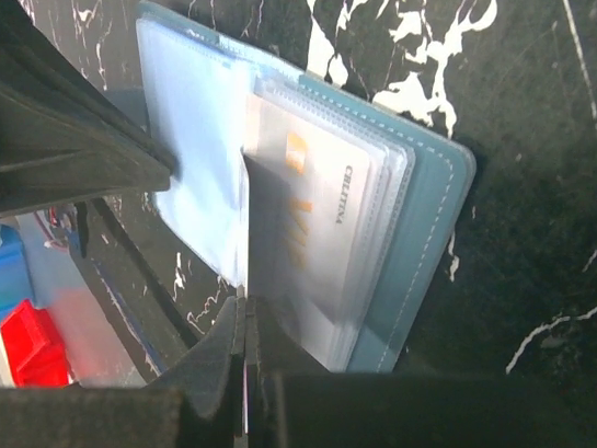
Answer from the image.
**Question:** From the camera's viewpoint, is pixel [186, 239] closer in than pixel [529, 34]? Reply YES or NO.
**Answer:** NO.

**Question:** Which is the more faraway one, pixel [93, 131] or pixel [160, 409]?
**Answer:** pixel [93, 131]

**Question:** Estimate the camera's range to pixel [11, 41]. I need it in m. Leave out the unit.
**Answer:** 0.167

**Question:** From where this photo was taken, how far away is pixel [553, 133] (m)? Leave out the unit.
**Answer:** 0.099

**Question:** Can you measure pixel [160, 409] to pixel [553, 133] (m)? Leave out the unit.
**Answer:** 0.095

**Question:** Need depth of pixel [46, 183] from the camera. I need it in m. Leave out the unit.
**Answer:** 0.204

